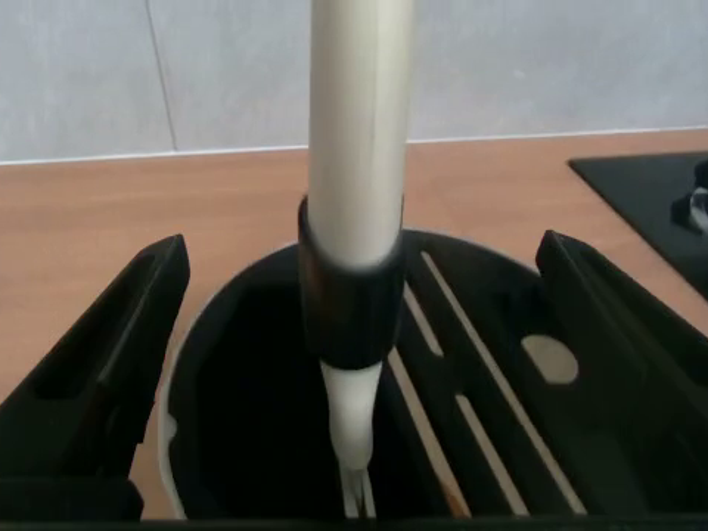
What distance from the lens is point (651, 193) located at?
56.4cm

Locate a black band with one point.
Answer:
[353,310]

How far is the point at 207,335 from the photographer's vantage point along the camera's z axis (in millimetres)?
146

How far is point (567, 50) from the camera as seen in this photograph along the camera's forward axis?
0.66 meters

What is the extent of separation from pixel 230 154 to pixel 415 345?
0.51 m

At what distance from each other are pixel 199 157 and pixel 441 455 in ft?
1.79

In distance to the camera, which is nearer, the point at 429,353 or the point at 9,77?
the point at 429,353

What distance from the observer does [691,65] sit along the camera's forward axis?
2.364ft

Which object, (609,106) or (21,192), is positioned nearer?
(21,192)

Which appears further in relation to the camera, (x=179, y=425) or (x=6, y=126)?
(x=6, y=126)

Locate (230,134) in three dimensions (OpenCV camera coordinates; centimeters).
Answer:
(-16.1, -17.1, 62.2)

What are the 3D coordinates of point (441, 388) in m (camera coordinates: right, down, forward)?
(0.026, 0.037, 0.145)

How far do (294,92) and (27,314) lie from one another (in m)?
0.39

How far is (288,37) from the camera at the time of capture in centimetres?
55.8

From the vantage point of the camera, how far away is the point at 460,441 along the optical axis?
0.435ft

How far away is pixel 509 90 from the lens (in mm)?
678

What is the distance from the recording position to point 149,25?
514mm

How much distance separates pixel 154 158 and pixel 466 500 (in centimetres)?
57.0
